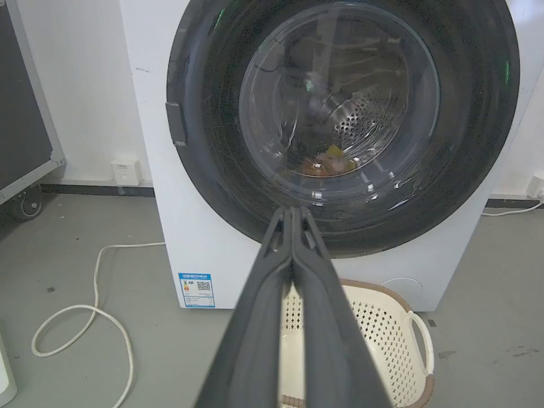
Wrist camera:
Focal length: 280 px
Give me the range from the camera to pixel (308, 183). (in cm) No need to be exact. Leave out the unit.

52

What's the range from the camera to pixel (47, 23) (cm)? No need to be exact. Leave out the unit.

87

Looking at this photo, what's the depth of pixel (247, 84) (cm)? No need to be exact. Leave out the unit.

42

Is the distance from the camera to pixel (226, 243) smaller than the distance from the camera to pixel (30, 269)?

Yep.

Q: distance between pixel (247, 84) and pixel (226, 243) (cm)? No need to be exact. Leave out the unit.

30

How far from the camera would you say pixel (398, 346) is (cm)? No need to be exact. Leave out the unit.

52

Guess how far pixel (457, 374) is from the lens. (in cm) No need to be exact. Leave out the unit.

54

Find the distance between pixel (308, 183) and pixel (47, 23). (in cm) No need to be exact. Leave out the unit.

100

